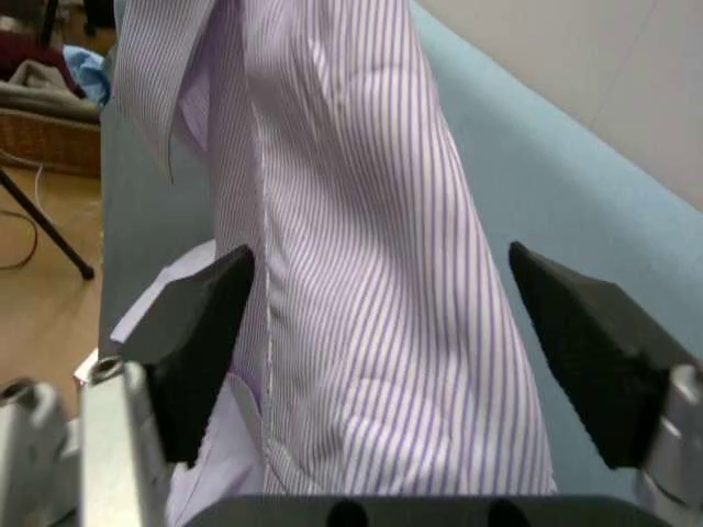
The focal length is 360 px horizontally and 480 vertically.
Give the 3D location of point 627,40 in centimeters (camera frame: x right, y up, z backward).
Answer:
(41.2, 24.8, -53.3)

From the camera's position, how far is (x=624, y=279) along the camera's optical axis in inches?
18.99

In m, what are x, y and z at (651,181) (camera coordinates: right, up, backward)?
(0.424, 0.086, -0.504)

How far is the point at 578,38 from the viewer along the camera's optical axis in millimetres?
587

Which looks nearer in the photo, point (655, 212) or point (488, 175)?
point (655, 212)

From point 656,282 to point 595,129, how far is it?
0.745 ft

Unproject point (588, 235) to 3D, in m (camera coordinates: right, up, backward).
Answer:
(0.348, 0.030, -0.524)

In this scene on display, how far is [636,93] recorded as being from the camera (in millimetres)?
532

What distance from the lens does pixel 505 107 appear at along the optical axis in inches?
25.28

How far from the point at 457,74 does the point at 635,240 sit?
40.1cm

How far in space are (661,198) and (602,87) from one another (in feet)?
0.542

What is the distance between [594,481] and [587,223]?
273 mm

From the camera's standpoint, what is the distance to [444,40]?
2.498 feet

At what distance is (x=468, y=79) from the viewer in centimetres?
71.3

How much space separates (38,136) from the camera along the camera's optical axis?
1.382m

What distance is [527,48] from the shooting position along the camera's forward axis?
654 millimetres

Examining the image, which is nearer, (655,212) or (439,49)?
(655,212)

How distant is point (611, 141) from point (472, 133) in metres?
0.224

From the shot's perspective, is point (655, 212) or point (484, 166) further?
point (484, 166)

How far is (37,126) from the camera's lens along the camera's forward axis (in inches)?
53.49

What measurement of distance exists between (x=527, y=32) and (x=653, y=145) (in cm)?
25.4
